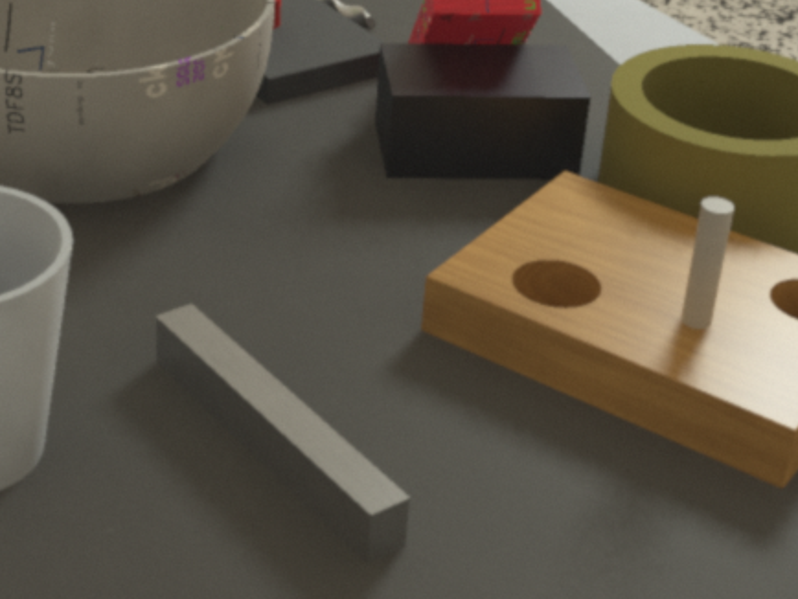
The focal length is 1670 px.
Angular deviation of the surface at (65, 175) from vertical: 27°
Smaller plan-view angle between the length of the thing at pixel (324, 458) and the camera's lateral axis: 52°
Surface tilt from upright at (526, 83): 90°
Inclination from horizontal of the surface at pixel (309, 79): 89°
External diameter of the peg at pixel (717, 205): 10 millimetres
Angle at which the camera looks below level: 33°
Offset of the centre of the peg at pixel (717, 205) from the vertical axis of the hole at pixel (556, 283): 50 millimetres
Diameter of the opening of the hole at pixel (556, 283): 32 millimetres
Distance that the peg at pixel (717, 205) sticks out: 46 millimetres
